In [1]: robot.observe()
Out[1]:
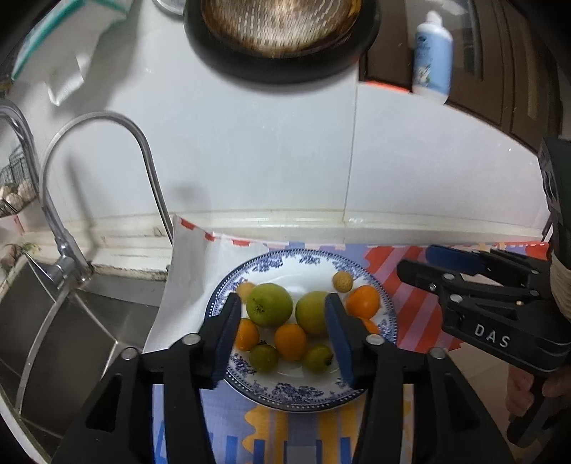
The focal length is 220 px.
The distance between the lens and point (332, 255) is thirty-one centimetres.
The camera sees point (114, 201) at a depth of thirty-one centimetres.
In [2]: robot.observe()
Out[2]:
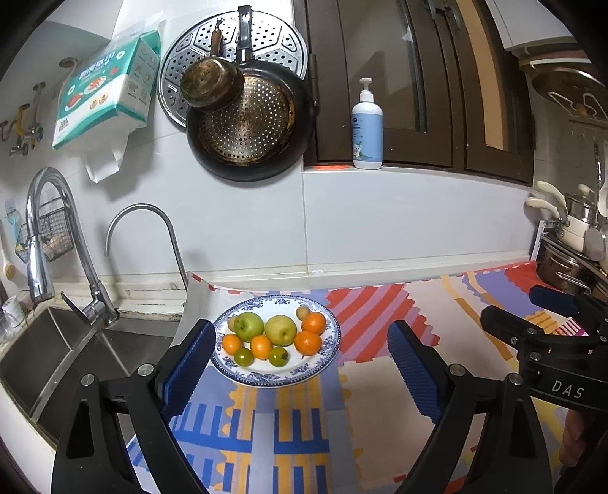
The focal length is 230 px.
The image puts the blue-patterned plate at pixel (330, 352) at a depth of thirty-three centimetres.
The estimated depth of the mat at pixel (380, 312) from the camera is forty-two centimetres.
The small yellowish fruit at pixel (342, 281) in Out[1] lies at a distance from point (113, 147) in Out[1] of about forty centimetres.
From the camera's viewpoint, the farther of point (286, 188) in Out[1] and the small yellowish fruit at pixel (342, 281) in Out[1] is point (286, 188) in Out[1].
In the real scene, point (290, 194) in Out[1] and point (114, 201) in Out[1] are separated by thirty-two centimetres, point to point.
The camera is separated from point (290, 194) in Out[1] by thirty-one centimetres.
